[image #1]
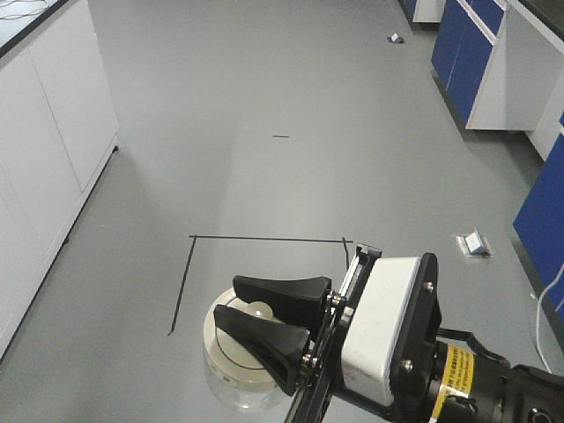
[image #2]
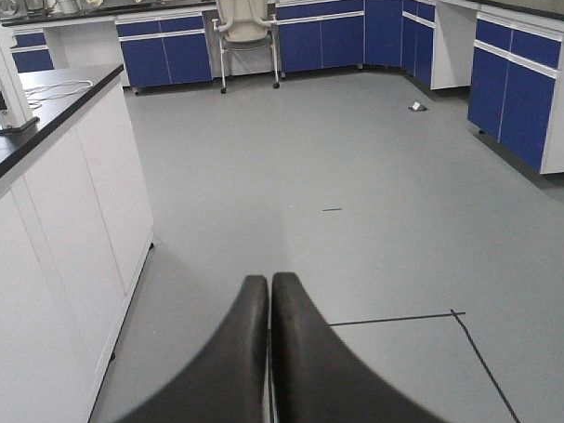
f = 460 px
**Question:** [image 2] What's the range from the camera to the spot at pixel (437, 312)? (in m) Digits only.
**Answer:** 1.53

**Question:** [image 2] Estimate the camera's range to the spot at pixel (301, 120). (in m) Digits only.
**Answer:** 3.32

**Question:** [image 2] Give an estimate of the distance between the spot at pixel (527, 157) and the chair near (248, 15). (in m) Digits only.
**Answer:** 2.68

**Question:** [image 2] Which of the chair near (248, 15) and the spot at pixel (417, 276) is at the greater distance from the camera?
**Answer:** chair near (248, 15)

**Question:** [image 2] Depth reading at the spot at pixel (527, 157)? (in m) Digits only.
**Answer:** 2.21

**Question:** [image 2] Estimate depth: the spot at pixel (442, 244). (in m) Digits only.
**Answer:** 1.85

